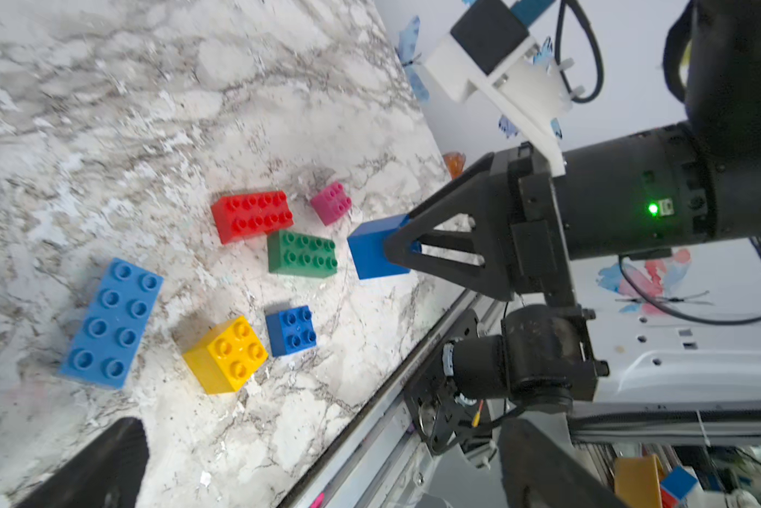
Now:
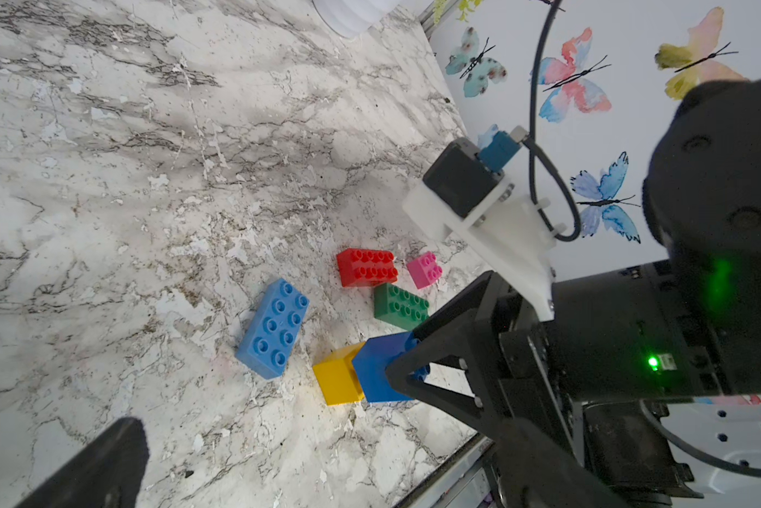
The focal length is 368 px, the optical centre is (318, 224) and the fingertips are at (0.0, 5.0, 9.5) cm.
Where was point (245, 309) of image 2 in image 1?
[68, 308]
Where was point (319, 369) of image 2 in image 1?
[192, 355]
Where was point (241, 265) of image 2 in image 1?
[55, 248]
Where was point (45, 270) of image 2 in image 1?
out of view
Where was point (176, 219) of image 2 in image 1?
out of view
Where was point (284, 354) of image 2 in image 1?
[122, 360]
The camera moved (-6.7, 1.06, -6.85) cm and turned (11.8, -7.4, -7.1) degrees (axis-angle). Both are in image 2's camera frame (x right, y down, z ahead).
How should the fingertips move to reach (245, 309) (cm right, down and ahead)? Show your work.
In image 1: (68, 308)
Lens distortion: small
Without the rotation = (68, 308) rotated by (-11.8, 7.4, 7.1) degrees = (107, 353)
Disparity in x = 107 - 245 = -138 px
Pixels from centre = 107 - 318 = -211 px
Depth = (focal length * move right - pixels from centre * move ahead) / disparity = (368 * (-6.7) - (-211) * (-6.85)) / (-138) = (-2465.6 - 1445.35) / (-138) = -3910.95 / (-138) = 28.3 cm
Right of the camera ≈ -5.6 cm
Down from the camera ≈ 6.1 cm
Offset = (right, down, depth) - fingertips = (-5.6, 6.1, 28.3) - (0.0, 5.0, 9.5) = (-5.6, 1.1, 18.8) cm
Would closing now pinch that exact spot? no
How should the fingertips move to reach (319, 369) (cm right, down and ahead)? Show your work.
In image 1: (192, 355)
Lens distortion: small
Without the rotation = (192, 355) rotated by (-11.8, 7.4, 7.1) degrees = (213, 426)
Disparity in x = 213 - 319 = -106 px
Pixels from centre = 213 - 318 = -105 px
Depth = (focal length * move right - pixels from centre * move ahead) / disparity = (368 * (-6.7) - (-105) * (-6.85)) / (-106) = (-2465.6 - 719.25) / (-106) = -3184.85 / (-106) = 30.0 cm
Right of the camera ≈ 0.1 cm
Down from the camera ≈ 11.1 cm
Offset = (right, down, depth) - fingertips = (0.1, 11.1, 30.0) - (0.0, 5.0, 9.5) = (0.1, 6.1, 20.5) cm
Would closing now pinch that exact spot? no
